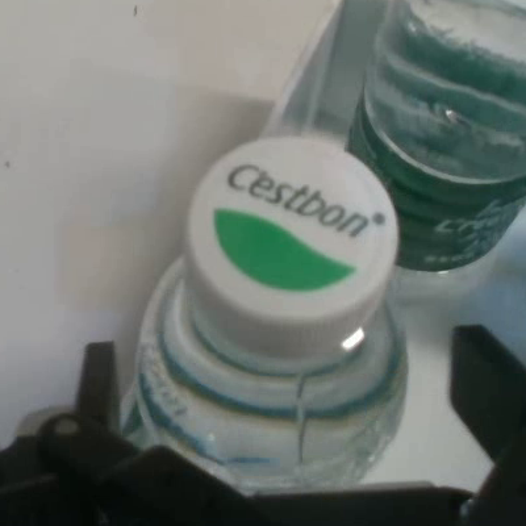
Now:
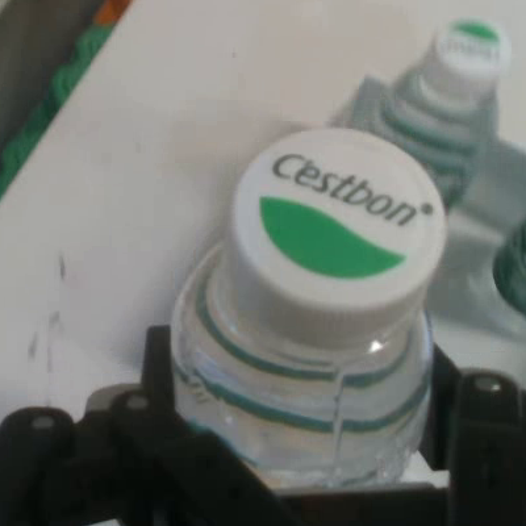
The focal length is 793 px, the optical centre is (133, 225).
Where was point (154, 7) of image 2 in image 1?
out of view
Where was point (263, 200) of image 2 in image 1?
moved
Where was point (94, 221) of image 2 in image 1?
out of view
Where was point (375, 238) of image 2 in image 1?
moved
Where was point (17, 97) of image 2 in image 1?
out of view
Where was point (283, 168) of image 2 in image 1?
moved
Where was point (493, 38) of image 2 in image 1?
out of view
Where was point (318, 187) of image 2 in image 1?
moved
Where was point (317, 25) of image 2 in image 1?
out of view
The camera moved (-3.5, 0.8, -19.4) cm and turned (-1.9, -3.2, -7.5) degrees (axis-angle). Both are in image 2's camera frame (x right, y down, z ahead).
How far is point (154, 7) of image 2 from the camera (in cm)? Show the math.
In image 1: out of view, so can't triangulate
Estimated depth ≈ 59.7 cm
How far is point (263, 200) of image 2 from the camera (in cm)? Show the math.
In image 1: it moved, so can't triangulate
Estimated depth ≈ 13.0 cm
